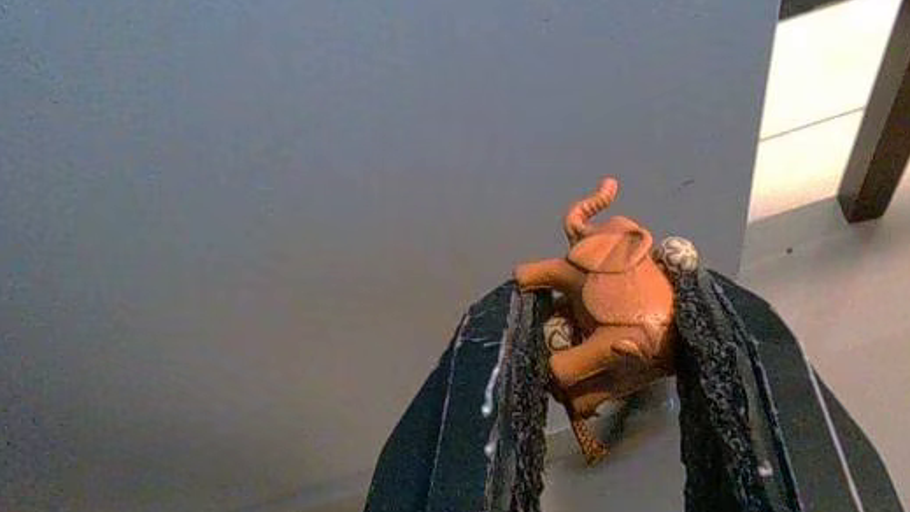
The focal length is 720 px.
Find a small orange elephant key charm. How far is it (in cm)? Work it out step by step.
Pixel: (609, 330)
Edges: (533, 263), (666, 374)
Span in the image = sqrt((666 - 533)**2 + (374 - 263)**2) = 173 px
Actual span ~ 2.6 cm
Depth = focal length * actual span / span in the image = 720 * 2.6 / 173 = 10.8 cm
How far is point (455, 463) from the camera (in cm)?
7.3
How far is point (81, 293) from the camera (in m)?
0.343
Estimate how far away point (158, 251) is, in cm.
33.0
